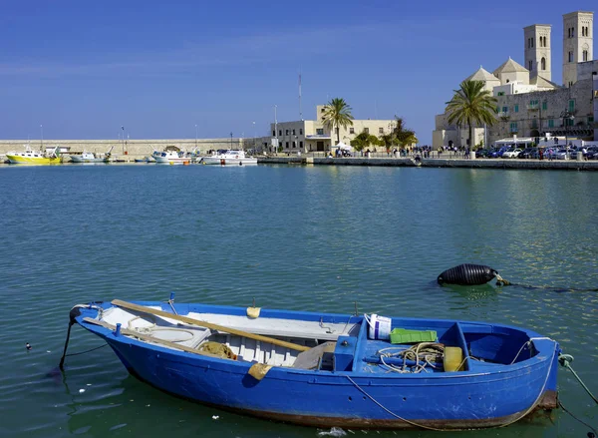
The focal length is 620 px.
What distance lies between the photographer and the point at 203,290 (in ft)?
51.2

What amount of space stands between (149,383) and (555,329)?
7858 mm

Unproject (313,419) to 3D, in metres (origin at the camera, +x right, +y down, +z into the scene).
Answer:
(0.19, 2.68, 8.34)

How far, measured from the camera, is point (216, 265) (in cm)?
1866

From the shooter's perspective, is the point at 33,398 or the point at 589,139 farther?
the point at 589,139

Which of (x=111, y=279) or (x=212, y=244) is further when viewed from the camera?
(x=212, y=244)

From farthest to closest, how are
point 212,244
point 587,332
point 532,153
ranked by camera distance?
point 532,153 > point 212,244 > point 587,332

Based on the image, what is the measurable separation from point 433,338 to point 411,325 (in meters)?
0.44

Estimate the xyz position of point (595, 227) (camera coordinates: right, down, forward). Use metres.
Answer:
(11.84, 0.36, 24.94)

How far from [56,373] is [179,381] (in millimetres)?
2804

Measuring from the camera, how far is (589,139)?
7000cm

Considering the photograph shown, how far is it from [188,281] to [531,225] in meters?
15.9

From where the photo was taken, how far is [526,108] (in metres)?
76.9

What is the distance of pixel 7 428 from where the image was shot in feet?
28.8

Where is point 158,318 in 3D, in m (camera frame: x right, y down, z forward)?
(-2.34, 1.66, 10.42)

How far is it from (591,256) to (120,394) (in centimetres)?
1533

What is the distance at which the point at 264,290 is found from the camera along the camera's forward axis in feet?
51.0

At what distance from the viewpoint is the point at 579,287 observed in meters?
15.5

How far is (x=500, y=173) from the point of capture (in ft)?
191

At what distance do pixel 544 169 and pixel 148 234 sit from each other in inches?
1743

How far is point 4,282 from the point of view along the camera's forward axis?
16.6 m

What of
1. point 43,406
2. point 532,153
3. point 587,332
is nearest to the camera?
point 43,406

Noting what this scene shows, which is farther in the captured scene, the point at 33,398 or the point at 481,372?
the point at 33,398
